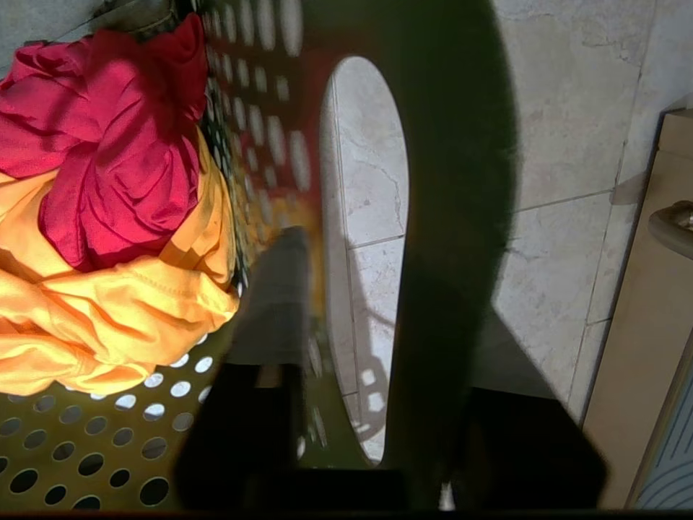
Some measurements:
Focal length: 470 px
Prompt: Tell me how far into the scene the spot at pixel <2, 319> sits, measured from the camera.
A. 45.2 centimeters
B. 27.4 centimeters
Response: B

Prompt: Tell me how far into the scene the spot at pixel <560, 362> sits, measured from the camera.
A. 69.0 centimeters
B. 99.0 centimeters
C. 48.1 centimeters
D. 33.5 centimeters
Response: A

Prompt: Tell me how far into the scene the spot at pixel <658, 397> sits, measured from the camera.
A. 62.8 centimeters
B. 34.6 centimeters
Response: A

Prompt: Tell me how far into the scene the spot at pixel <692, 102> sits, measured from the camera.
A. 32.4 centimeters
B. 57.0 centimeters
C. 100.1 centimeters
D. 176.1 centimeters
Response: B

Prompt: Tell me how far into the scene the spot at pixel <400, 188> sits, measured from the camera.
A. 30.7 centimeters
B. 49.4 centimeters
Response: B

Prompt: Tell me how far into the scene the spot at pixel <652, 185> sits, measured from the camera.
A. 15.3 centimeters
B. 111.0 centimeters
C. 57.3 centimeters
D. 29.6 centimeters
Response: C

